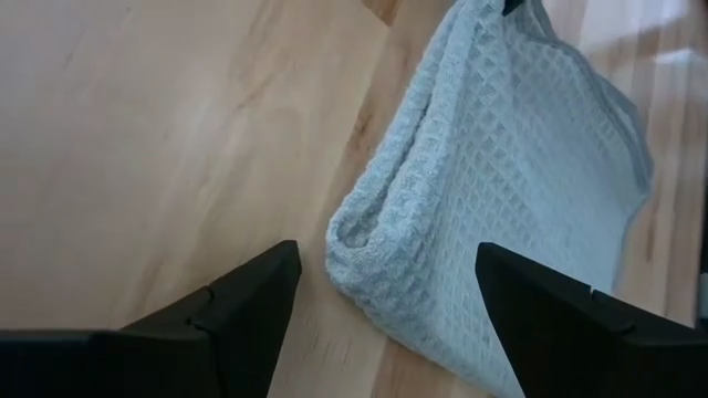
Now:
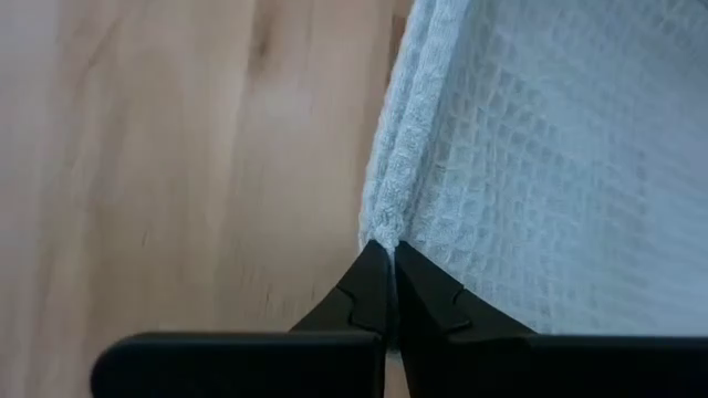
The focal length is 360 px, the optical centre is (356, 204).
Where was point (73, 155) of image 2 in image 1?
[209, 177]
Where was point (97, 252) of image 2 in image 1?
[203, 268]
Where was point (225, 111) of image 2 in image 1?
[326, 172]
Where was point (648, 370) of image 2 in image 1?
on the gripper
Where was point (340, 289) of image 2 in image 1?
on the gripper
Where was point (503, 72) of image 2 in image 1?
[516, 197]
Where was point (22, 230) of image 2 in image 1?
[151, 233]
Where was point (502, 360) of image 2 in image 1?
on the gripper
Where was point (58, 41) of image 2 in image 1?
[224, 81]
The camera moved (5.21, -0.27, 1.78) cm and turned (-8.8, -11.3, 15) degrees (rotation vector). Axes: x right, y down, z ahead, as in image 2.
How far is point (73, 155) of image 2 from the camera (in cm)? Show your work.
Match in image 1: (209, 177)
Lens distortion: small
With the camera's turn undone = (209, 177) rotated by (8.8, 11.3, -15) degrees = (276, 153)
Parallax in x = 276 - 73 = 203 px
Pixels from centre = 276 - 356 = -80 px
Depth = (focal length * move right - pixels from centre * move ahead) / parallax = (360 * 5.21 - (-80) * 1.78) / 203 = (1875.6 - (-142.4)) / 203 = 2018 / 203 = 9.9 cm
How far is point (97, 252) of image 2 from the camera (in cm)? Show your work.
Match in image 1: (203, 268)
Lens distortion: small
With the camera's turn undone = (203, 268) rotated by (8.8, 11.3, -15) degrees = (296, 236)
Parallax in x = 296 - 97 = 199 px
Pixels from centre = 296 - 356 = -60 px
Depth = (focal length * move right - pixels from centre * move ahead) / parallax = (360 * 5.21 - (-60) * 1.78) / 199 = (1875.6 - (-106.8)) / 199 = 1982.4 / 199 = 10.0 cm
